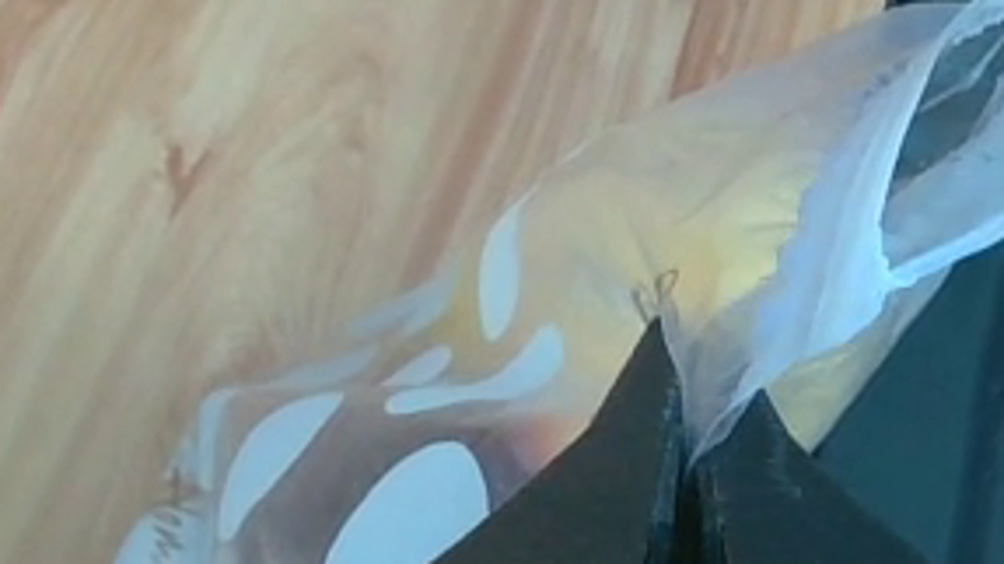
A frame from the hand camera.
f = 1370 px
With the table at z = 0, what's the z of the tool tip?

260 millimetres

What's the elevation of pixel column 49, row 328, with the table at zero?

0 millimetres

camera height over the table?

398 millimetres

